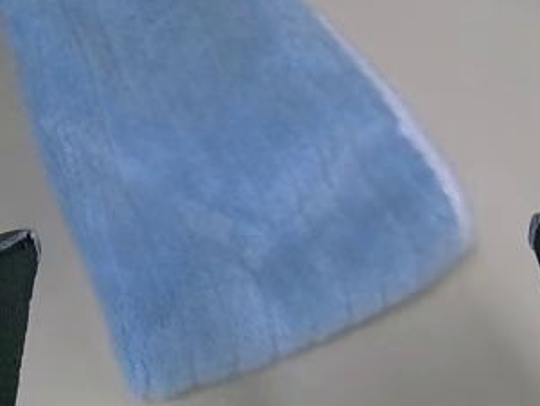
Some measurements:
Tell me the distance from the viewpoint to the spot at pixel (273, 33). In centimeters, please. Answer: Roughly 26 cm from the viewpoint.
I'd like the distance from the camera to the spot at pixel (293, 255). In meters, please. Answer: Around 0.22 m.
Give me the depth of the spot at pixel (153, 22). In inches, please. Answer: Close to 10 in.
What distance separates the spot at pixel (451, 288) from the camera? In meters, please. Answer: I'd estimate 0.23 m.
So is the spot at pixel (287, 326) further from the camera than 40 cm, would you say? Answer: no
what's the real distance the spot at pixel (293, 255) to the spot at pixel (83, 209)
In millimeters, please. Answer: Best guess: 65 mm.
